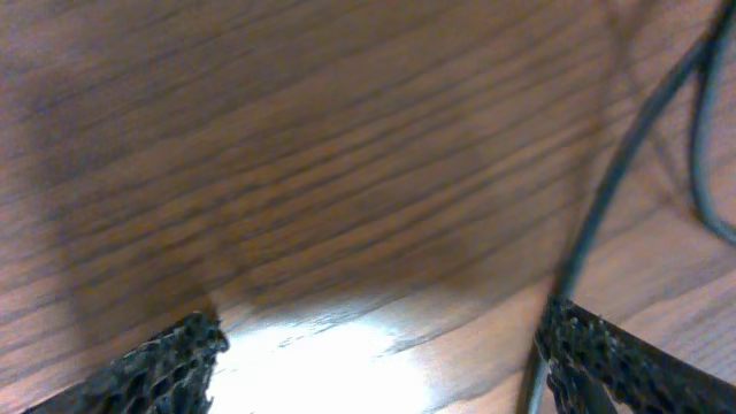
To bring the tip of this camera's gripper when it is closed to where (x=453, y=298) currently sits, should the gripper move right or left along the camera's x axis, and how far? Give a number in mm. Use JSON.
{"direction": "right", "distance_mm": 27}

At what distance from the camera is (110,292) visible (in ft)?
0.297

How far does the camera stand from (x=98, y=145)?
0.281 ft

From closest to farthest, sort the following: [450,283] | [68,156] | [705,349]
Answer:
[68,156]
[450,283]
[705,349]

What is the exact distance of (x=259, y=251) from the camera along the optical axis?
97 mm

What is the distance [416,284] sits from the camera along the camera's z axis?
10.7cm

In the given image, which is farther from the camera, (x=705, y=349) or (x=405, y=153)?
(x=705, y=349)

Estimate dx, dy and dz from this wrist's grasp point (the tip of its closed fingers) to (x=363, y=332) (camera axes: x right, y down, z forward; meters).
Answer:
(0.000, 0.002, 0.012)

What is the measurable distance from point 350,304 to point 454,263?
3.2cm

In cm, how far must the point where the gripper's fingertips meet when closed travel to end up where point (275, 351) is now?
2.6

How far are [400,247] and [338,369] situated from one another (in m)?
0.039

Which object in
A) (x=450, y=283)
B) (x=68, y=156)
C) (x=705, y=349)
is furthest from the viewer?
(x=705, y=349)

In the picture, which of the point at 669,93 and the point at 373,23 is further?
the point at 669,93

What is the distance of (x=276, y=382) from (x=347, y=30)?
0.096 m

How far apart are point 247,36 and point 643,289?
5.72 inches

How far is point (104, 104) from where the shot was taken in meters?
0.085

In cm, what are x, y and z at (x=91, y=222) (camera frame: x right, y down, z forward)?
(-6.5, 0.4, 8.8)

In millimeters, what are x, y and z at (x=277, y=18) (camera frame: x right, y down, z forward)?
(-21, -45, 90)

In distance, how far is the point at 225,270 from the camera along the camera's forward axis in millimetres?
96

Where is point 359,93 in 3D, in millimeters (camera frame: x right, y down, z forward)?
(-1, -29, 97)

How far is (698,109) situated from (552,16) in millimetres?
61

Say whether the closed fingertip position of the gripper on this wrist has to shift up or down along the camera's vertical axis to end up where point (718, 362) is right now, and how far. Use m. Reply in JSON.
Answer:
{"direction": "down", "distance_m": 0.023}

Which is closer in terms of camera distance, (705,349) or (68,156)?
(68,156)

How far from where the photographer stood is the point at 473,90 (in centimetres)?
10.3

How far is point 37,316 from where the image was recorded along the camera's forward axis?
0.088 m

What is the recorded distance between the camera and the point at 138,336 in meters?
0.093

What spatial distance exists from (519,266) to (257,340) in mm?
79
